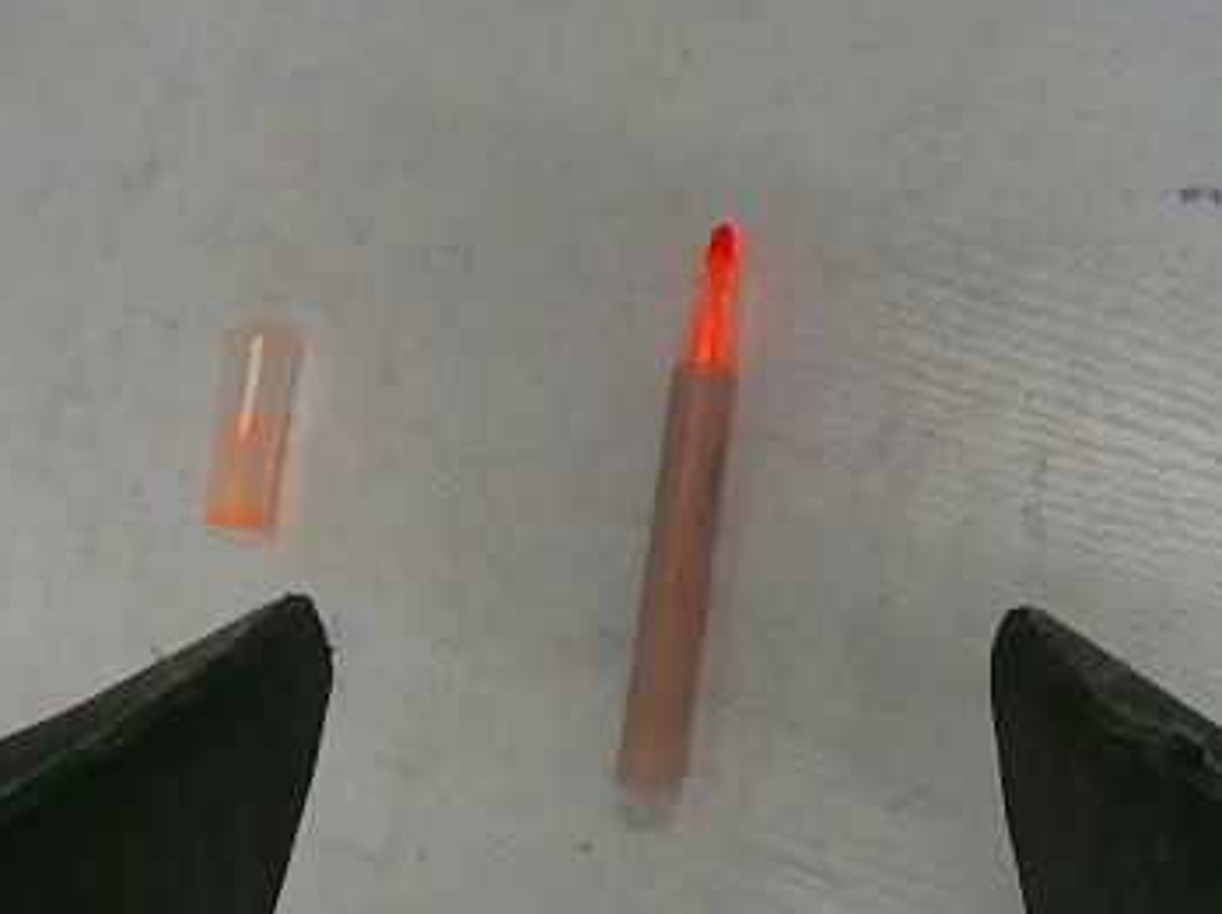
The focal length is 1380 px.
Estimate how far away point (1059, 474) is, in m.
0.237
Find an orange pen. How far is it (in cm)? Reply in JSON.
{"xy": [698, 414], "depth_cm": 24.4}
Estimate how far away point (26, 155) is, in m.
0.292
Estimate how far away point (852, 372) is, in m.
0.247
